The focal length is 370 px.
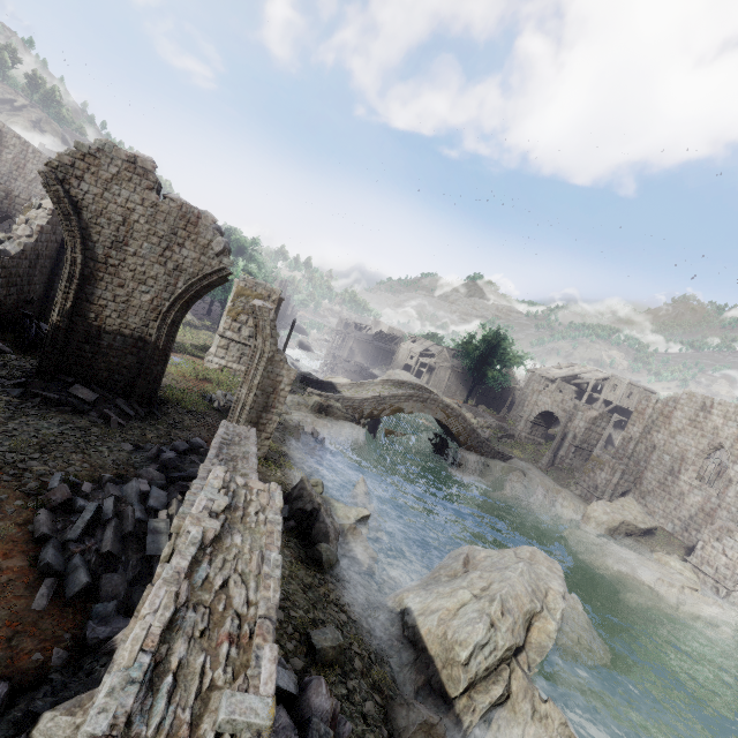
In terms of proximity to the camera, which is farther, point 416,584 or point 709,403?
point 709,403

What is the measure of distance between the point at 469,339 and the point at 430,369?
1282cm

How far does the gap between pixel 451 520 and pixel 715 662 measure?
11.7 meters

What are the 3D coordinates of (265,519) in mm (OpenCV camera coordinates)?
(-1068, 1557, 3818)

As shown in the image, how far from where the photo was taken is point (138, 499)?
746 centimetres

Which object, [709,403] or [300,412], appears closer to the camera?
[300,412]

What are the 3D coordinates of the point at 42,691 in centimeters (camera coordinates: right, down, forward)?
(-359, 354, 405)

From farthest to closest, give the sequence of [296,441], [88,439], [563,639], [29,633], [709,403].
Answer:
1. [709,403]
2. [296,441]
3. [563,639]
4. [88,439]
5. [29,633]

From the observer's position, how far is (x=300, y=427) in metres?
21.3

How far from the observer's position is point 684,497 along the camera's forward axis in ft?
82.8

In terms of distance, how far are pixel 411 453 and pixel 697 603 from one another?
59.3 feet

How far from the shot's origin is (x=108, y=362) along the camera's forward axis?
39.3 ft

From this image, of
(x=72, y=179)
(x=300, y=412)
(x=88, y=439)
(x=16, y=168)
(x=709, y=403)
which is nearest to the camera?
(x=88, y=439)

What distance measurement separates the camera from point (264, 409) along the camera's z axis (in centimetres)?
1390

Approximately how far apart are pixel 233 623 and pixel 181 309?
38.6 ft

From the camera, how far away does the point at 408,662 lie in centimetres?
816

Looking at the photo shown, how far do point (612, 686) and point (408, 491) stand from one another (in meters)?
12.1

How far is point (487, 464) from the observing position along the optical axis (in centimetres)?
3123

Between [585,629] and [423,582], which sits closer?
[423,582]

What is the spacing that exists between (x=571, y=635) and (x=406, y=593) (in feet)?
23.0

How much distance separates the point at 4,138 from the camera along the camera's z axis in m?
40.2

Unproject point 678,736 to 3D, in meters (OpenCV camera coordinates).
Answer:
(9.54, 11.32, 11.38)

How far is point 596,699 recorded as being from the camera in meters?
11.5
